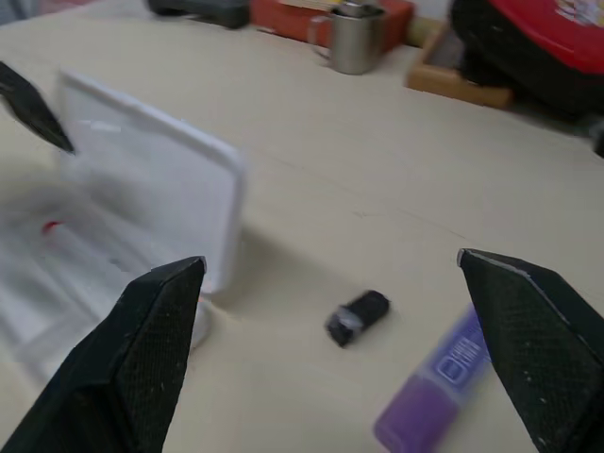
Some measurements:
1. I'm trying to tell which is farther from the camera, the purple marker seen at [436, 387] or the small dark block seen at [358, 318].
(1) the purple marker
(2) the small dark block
2
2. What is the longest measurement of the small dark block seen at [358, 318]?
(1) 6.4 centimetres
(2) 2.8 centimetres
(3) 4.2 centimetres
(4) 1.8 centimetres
3
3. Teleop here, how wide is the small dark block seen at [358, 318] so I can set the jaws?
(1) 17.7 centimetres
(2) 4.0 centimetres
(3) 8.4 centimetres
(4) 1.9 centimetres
4
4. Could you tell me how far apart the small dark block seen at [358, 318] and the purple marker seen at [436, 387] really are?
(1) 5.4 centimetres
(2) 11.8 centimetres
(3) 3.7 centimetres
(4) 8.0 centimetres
1
